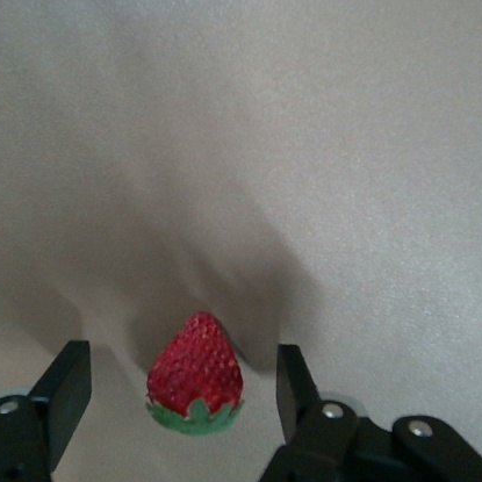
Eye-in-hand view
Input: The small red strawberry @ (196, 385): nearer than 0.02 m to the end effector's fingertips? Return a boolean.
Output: False
